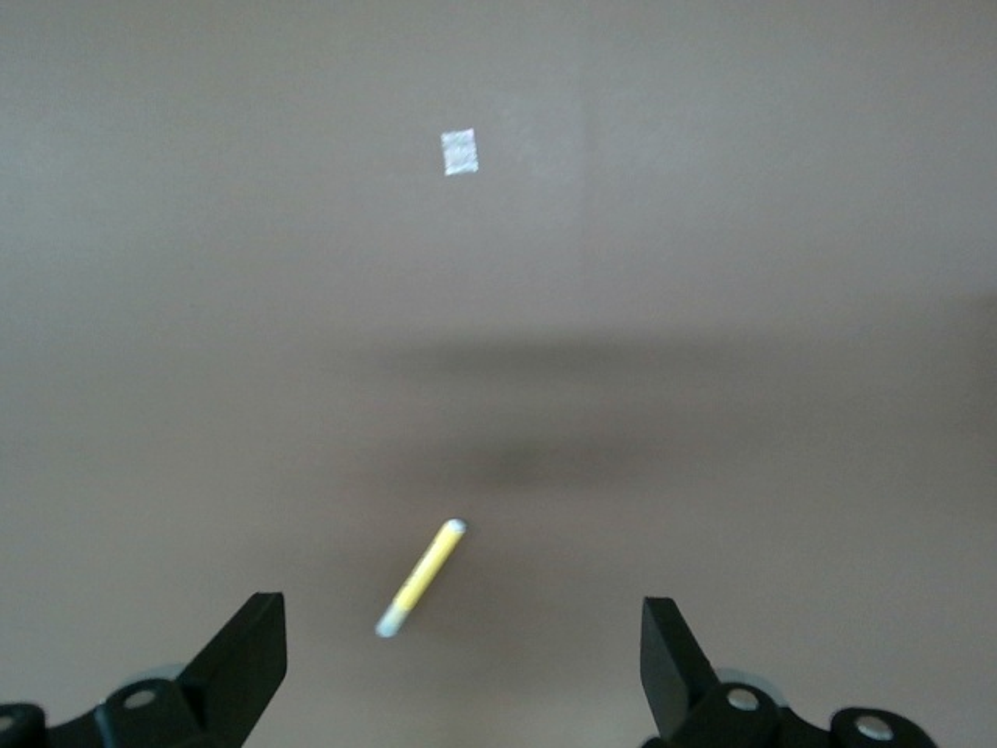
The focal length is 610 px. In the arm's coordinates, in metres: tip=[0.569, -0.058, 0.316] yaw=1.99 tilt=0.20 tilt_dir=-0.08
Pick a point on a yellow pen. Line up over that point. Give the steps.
Yellow pen: at (452, 530)
Where the gripper would land: (530, 352)
Offset right in the image ~ -0.066 m
Offset up in the image ~ -0.152 m
Image right, in the arm's axes = (cos(yaw), sin(yaw)) = (cos(1.99), sin(1.99)) = (-0.407, 0.913)
Image up, in the arm's axes = (-sin(yaw), cos(yaw)) = (-0.913, -0.407)
Move = offset right * image right + offset up * image up = -0.066 * (-0.407, 0.913) + (-0.152) * (-0.913, -0.407) = (0.166, 0.002) m
Target = tip + move = (0.569, -0.058) + (0.166, 0.002) = (0.735, -0.056) m
Distance to move = sqrt(0.166**2 + 0.002**2) = 0.166 m
Lined up before the move (within 0.02 m)? 0.166 >= 0.02, so no
